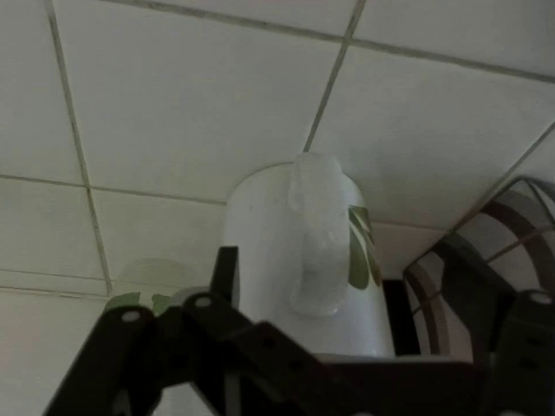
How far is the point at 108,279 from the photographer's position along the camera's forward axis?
31.8 cm

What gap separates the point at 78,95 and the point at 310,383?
16.0 cm

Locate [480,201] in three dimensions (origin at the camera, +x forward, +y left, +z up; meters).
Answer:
(0.248, -0.117, 0.003)

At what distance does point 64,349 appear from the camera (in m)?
0.307

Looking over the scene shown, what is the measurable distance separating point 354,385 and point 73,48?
15.8 cm

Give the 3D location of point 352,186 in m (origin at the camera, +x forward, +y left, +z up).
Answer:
(0.228, -0.040, 0.012)

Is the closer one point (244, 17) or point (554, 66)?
point (244, 17)

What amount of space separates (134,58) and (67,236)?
0.151m

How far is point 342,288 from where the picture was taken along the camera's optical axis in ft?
0.576

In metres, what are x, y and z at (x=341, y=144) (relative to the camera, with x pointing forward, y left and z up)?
(0.209, -0.031, 0.031)

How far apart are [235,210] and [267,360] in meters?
0.143

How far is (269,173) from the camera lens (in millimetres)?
219

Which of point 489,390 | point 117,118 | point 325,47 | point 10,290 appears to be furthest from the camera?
point 10,290

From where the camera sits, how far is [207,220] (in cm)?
25.8

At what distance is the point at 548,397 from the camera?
75mm

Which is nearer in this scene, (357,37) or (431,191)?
(357,37)

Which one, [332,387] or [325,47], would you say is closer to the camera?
[332,387]

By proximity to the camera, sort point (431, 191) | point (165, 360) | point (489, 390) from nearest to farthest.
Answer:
point (489, 390) → point (165, 360) → point (431, 191)

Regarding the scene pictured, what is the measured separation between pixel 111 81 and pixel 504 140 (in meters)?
0.184

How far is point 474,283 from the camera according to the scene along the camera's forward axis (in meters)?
0.140

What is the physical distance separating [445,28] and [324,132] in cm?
6.5

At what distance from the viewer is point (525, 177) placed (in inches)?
9.14

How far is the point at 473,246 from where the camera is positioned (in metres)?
0.248
